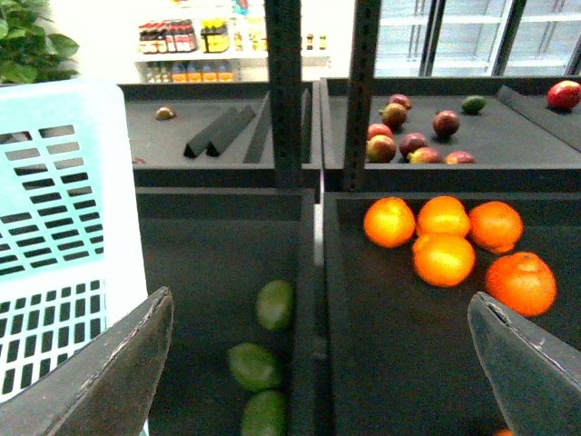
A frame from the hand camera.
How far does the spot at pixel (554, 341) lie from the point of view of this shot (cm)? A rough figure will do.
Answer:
8 centimetres
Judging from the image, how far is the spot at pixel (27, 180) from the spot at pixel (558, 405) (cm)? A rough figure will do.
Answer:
37 centimetres
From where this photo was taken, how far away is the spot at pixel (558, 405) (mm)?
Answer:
71 millimetres
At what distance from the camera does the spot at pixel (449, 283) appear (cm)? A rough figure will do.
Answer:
59 centimetres
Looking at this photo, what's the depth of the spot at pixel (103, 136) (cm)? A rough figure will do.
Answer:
24 centimetres
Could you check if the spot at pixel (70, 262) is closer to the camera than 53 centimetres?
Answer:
Yes
